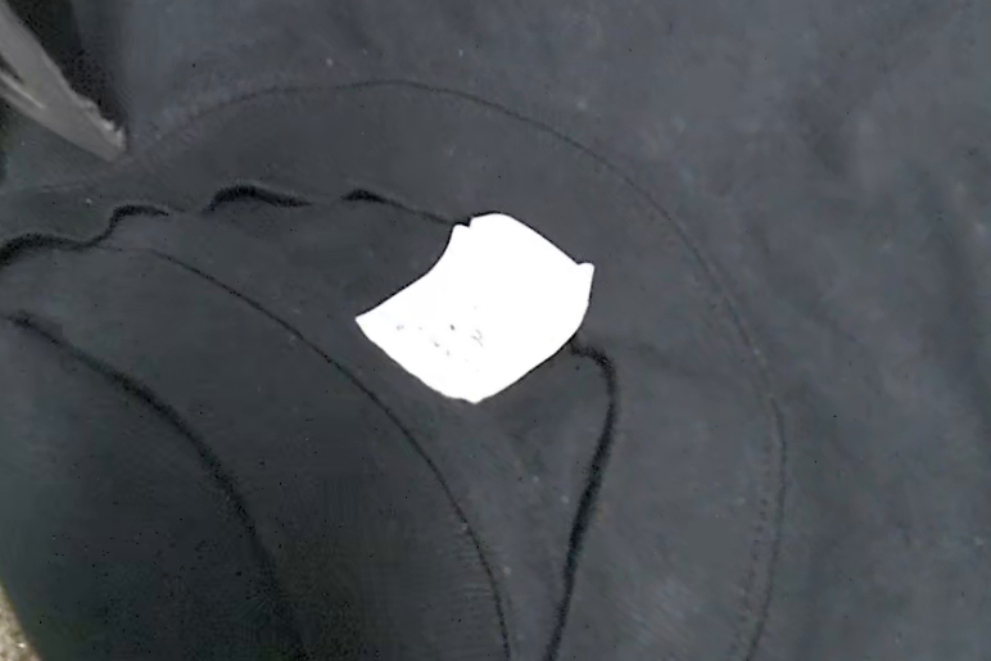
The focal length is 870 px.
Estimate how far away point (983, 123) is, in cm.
14.5
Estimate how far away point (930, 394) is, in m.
0.140
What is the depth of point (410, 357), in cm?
15.9
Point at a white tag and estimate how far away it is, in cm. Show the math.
Position in the image: (470, 304)
Edges: (413, 375), (553, 244)
Size in pixels = sqrt((553 - 413)^2 + (375 - 244)^2) = 192 px
Real size ≈ 3.4 cm
Distance from the camera = focal length * real size / size in pixels = 870 * 3.4 / 192 = 15.4 cm
